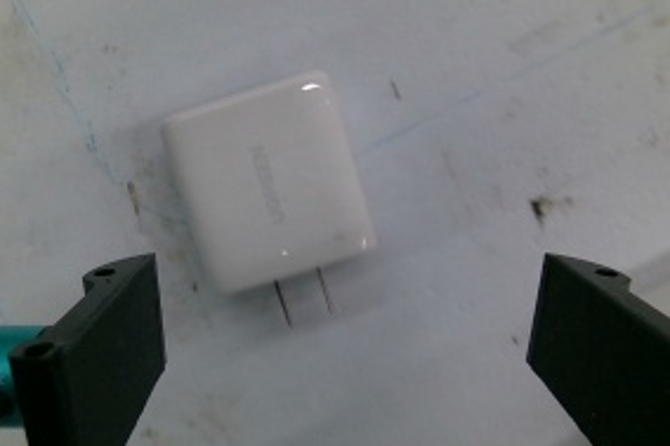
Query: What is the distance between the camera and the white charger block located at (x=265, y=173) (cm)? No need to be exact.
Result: 15 cm
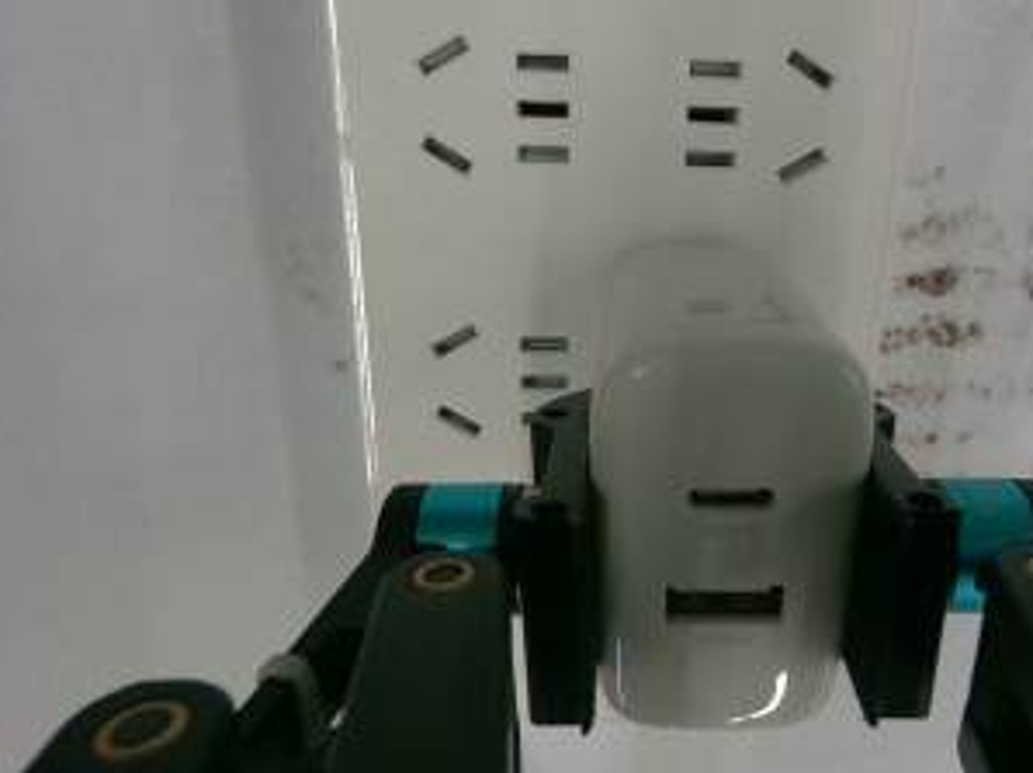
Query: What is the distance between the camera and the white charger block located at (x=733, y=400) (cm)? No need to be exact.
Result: 8 cm
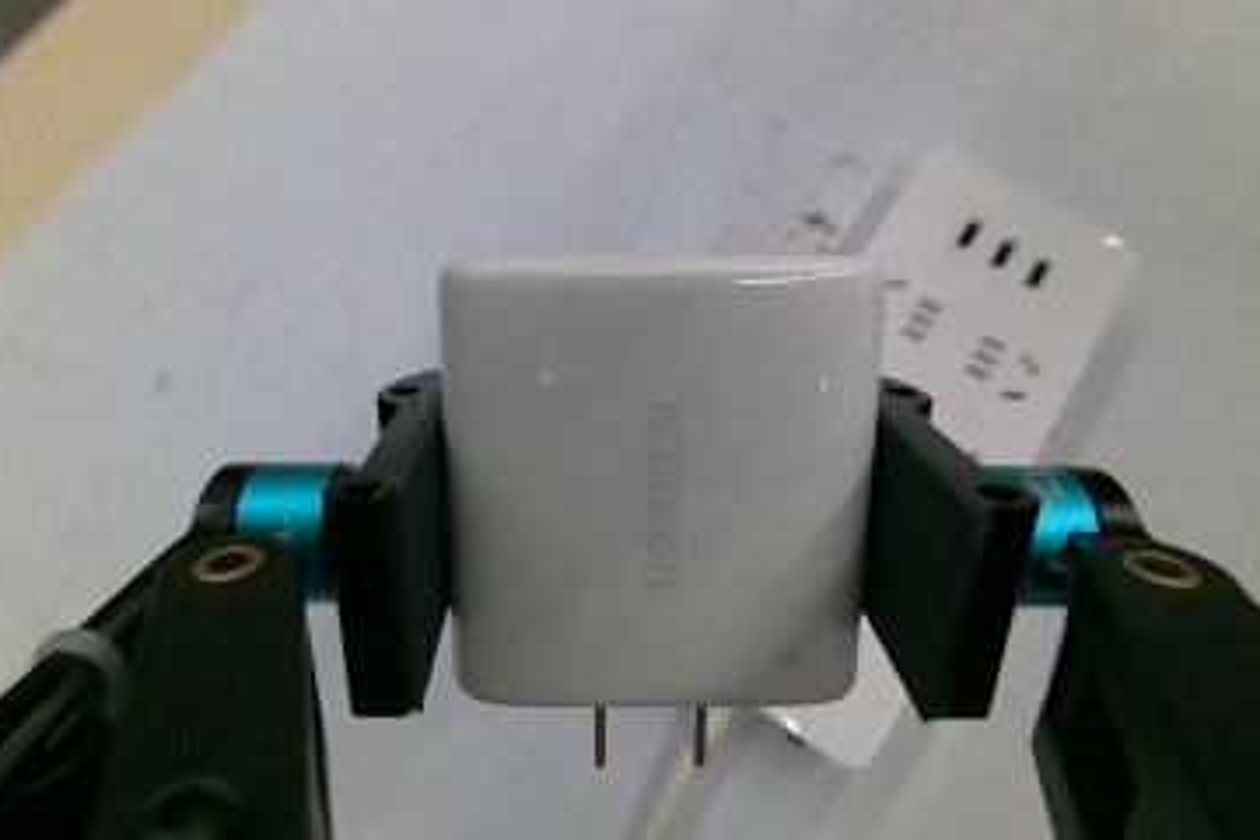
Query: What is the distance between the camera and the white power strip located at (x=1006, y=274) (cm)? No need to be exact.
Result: 27 cm
